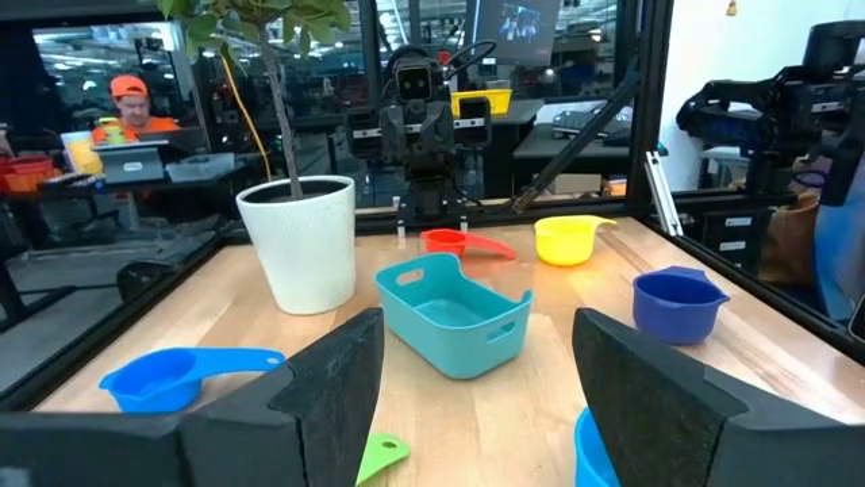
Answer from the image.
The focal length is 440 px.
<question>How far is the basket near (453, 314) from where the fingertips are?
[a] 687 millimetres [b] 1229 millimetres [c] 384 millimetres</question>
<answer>c</answer>
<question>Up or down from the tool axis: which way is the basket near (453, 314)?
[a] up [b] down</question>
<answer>b</answer>
